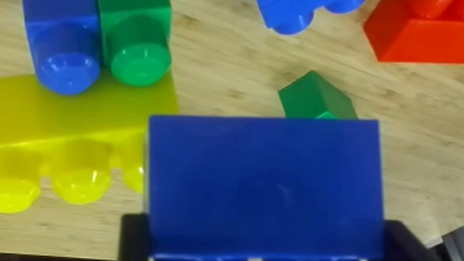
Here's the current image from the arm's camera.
Before I do anything, I need to know how wide the solid blue block at column 261, row 183 is. In inches, please. Reply in plain English. About 1.5 in.
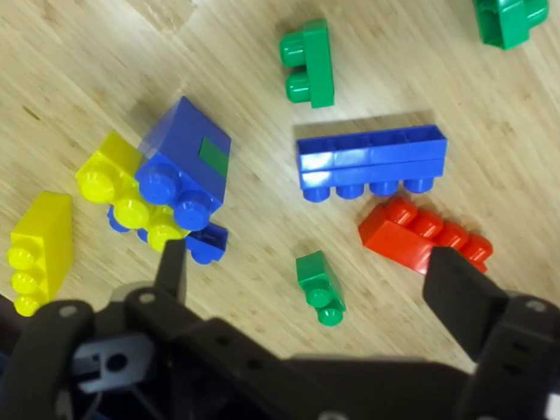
Before I do anything, I need to know how wide the small blue block at column 378, row 158 is. In inches, please. Reply in plain English. About 2.3 in.
